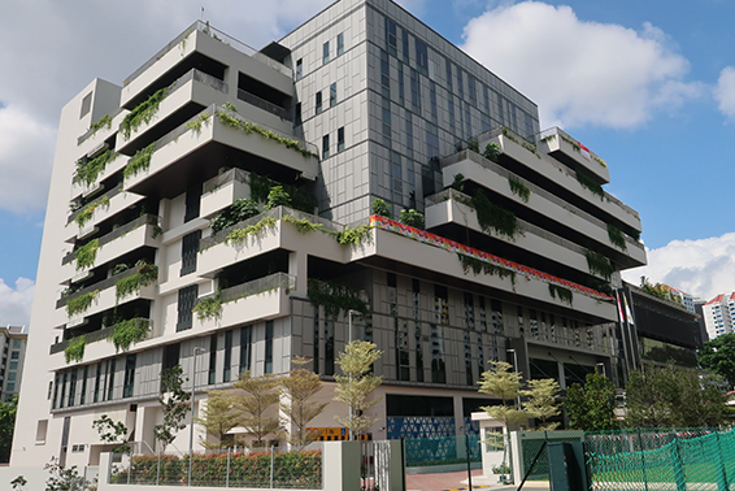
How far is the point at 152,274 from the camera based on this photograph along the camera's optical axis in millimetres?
47398

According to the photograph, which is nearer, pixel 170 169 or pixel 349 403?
pixel 349 403

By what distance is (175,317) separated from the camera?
45469 millimetres

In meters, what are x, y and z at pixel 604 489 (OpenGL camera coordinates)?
(2.04, -2.10, -5.18)

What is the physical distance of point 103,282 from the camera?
170 feet

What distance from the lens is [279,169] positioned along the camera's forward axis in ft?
150

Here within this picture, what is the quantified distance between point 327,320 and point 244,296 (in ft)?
17.9

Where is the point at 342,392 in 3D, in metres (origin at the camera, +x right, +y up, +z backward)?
(-1.37, -8.12, -33.92)

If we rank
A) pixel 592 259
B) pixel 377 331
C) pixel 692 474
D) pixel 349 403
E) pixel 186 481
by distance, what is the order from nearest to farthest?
1. pixel 692 474
2. pixel 186 481
3. pixel 349 403
4. pixel 377 331
5. pixel 592 259

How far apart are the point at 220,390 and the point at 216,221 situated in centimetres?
1135

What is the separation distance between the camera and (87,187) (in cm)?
6031

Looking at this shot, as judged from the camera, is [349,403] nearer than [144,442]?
Yes

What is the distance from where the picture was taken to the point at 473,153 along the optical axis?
4788cm

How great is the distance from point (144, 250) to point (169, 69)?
1414cm

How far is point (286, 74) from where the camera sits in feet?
168

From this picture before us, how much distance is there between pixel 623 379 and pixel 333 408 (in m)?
39.8

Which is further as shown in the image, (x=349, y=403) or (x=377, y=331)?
(x=377, y=331)

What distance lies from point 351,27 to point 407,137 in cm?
931

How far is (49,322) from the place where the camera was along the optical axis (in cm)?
6329

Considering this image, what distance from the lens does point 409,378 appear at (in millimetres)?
40643

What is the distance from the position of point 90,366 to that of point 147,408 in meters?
10.6

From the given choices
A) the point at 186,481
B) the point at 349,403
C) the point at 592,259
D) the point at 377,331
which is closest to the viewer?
the point at 186,481

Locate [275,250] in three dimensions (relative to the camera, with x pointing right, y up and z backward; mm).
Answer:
(-5625, -270, -38156)
